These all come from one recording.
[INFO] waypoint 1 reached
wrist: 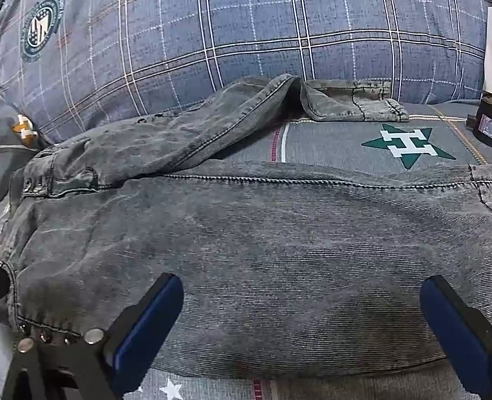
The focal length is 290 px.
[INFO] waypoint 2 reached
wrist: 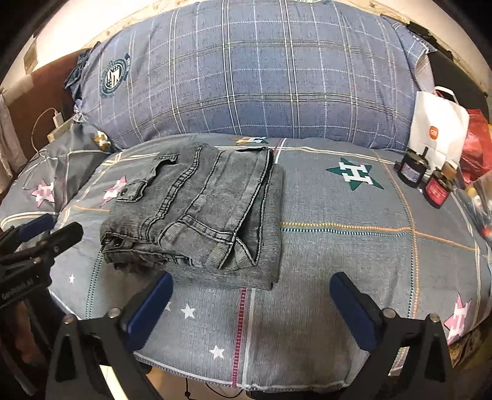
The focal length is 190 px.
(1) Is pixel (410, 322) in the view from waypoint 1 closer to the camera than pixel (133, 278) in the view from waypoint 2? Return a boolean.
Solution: true
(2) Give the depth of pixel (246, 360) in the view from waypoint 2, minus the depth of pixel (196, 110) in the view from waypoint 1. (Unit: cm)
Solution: -31.9 centimetres
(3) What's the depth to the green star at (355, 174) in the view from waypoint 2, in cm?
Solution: 30.8 centimetres
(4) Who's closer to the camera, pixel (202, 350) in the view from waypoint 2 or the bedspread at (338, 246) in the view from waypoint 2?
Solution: pixel (202, 350) in the view from waypoint 2
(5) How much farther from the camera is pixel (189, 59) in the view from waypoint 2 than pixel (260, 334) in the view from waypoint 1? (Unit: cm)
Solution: 20.6 centimetres
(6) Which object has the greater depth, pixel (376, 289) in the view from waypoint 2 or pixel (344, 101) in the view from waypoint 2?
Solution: pixel (344, 101) in the view from waypoint 2
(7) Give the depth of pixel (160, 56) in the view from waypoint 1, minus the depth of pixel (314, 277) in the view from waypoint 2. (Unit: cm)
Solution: 26.7 centimetres
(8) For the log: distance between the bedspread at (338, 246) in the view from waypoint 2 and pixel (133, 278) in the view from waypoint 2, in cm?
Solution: 25.6 centimetres
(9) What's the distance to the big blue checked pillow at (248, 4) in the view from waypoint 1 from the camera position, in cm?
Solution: 40.6 centimetres
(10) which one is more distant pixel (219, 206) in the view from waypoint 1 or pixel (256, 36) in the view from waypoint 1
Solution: pixel (256, 36) in the view from waypoint 1
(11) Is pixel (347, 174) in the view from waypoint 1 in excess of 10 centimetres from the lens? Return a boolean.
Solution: true
